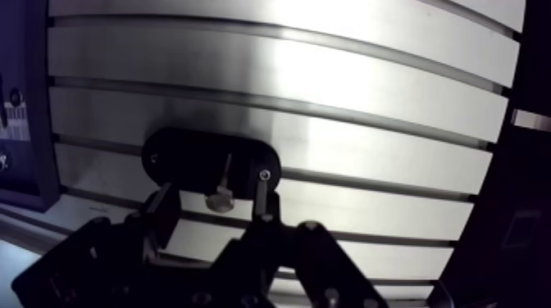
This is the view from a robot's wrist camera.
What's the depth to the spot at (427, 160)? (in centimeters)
~23 centimeters

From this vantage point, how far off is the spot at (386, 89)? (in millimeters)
~208 millimeters

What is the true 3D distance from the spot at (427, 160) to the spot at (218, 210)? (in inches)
~6 inches

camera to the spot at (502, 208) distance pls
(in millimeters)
~1299 millimeters

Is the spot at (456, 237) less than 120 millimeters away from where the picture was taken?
No

